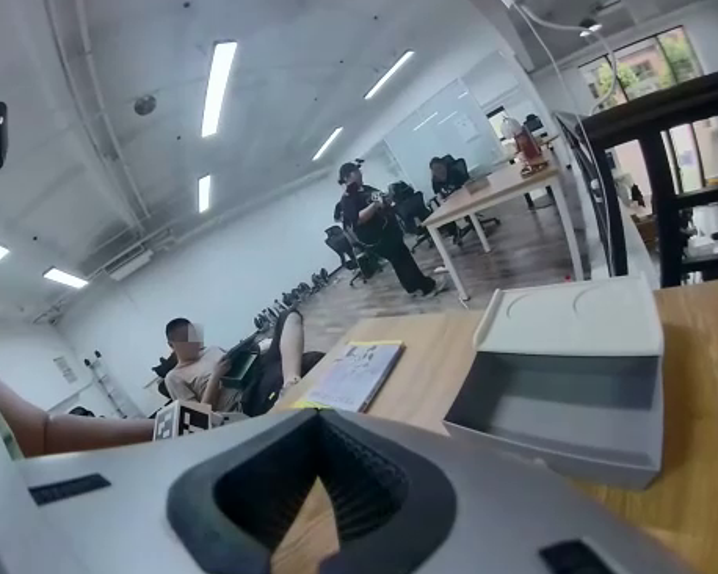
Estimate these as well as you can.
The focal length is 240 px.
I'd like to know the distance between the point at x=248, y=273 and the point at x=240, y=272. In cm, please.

18.7 cm

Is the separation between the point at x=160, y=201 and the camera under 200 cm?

no

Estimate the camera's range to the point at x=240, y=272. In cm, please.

500.8 cm

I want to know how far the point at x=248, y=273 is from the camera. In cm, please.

510.4 cm

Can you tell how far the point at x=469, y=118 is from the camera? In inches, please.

152.1 in

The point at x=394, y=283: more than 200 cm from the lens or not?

yes

